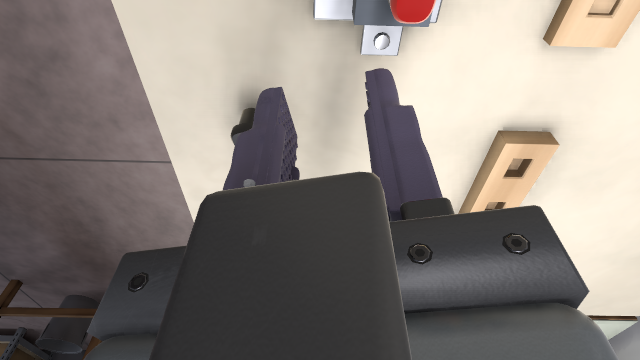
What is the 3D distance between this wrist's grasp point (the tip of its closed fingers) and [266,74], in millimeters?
96

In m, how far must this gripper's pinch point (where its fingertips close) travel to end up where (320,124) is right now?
0.108

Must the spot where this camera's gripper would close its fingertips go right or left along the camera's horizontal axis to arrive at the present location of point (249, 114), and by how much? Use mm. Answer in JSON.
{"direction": "left", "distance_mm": 53}

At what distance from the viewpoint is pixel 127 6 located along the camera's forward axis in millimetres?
203

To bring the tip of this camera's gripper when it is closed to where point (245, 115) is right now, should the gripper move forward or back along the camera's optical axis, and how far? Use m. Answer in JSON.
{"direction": "forward", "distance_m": 0.089}

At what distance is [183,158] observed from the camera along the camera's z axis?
11.32 inches

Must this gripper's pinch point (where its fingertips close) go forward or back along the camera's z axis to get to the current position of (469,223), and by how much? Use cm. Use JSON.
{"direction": "back", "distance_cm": 8.4}

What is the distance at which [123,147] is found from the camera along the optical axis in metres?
1.295

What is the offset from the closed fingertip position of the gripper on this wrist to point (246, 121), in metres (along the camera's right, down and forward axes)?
(-0.054, -0.007, 0.083)

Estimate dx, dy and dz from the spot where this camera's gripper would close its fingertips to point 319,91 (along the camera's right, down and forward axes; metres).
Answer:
(-0.004, -0.029, 0.088)

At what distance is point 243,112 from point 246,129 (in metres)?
0.026

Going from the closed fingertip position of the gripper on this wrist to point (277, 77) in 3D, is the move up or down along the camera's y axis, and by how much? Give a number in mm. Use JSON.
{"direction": "up", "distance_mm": 36}

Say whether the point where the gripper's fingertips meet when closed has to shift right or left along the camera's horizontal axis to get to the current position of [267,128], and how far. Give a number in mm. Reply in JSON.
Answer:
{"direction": "left", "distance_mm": 23}

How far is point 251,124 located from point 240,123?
1.1cm

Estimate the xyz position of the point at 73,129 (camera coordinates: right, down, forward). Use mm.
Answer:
(-877, -180, 1237)

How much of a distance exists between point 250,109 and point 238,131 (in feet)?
0.091

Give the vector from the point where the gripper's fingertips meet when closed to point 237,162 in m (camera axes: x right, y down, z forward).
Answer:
(-0.031, 0.027, -0.039)

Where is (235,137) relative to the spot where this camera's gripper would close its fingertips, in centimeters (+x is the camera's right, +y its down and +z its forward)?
(-6.0, 0.5, 7.5)

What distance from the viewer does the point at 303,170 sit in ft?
0.972

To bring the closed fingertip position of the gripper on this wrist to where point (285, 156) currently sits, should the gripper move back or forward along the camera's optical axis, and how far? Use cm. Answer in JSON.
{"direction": "back", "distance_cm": 1.9}
